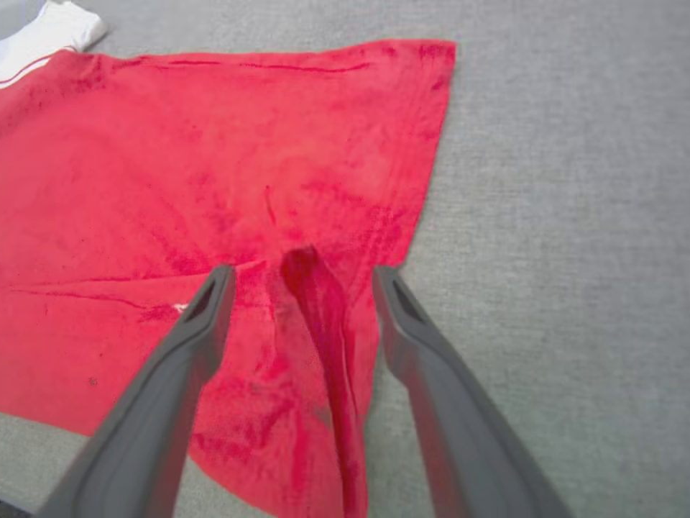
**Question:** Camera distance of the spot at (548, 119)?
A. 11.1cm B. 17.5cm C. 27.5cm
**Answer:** B

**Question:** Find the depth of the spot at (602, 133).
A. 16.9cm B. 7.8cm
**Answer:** A

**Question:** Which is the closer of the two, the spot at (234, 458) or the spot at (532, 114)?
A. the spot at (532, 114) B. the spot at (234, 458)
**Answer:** B

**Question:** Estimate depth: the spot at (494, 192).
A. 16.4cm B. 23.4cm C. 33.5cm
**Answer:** A

